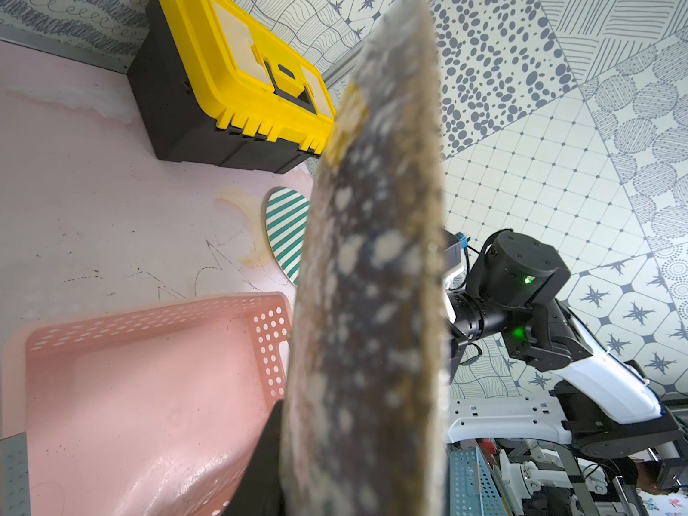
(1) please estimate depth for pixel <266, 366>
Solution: 0.422 metres.
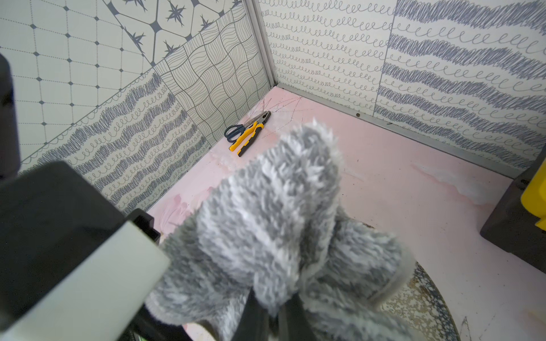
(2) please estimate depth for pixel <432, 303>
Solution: 0.239 metres.
